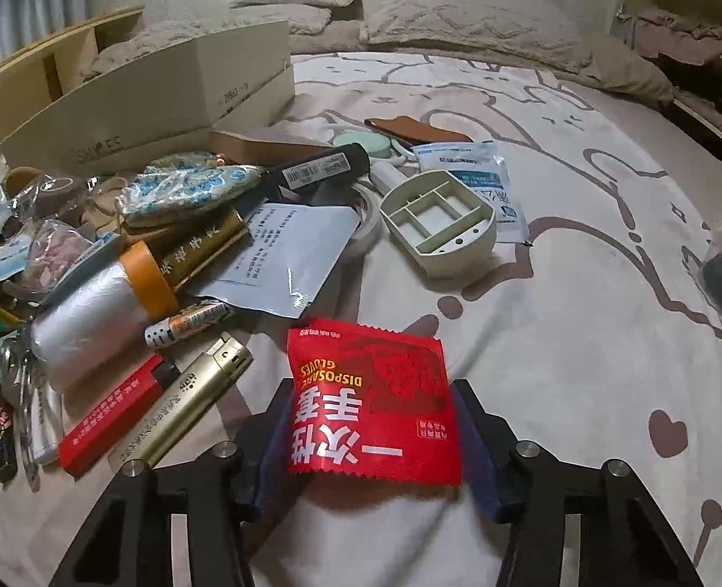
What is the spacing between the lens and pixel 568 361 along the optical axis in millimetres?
127

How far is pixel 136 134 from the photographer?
0.190 m

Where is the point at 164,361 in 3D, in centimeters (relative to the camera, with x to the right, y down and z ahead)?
(-8.9, 2.9, 12.5)

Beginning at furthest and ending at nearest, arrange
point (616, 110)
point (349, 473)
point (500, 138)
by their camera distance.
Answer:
point (616, 110), point (500, 138), point (349, 473)

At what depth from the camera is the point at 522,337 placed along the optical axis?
0.450 feet

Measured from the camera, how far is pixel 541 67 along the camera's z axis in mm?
621

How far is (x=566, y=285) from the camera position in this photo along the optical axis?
0.522 feet

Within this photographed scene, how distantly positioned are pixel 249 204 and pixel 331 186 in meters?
0.051

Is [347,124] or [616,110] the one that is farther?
[616,110]

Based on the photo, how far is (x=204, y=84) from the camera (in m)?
0.173

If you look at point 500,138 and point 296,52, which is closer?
point 500,138

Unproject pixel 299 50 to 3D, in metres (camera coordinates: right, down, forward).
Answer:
(-0.165, -0.626, 0.659)

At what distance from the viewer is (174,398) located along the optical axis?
0.112 metres

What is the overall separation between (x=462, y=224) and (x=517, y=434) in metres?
0.106

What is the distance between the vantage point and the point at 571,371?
0.406 feet

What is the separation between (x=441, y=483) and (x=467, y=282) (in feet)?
0.329

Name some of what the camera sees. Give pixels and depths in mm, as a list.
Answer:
- shoe box [162, 110]: 179 mm
